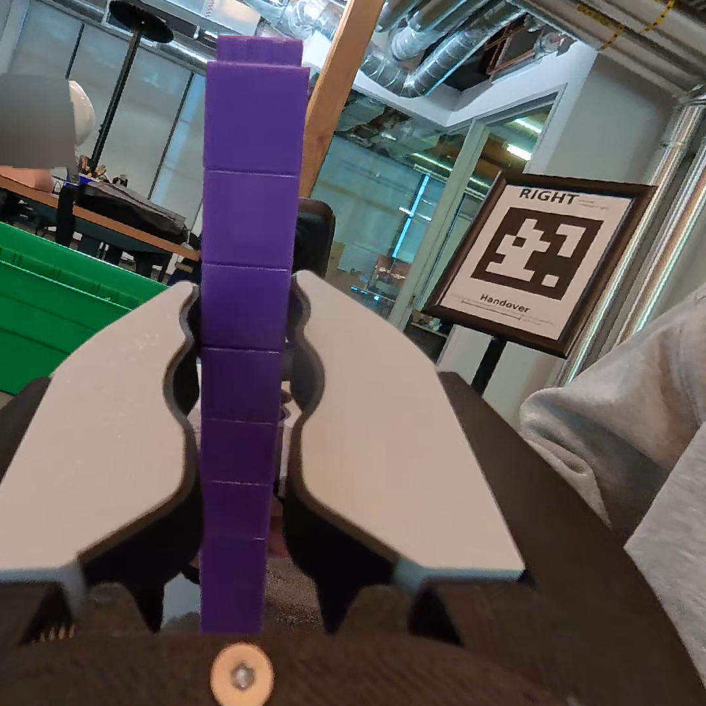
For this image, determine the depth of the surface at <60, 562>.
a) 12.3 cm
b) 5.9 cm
b)

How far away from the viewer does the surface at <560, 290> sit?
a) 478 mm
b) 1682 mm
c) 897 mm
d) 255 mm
c)

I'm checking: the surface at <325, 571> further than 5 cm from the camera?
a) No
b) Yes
b)

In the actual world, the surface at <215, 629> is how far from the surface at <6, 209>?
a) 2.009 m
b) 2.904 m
a)

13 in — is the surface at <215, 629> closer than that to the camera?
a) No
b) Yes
b)

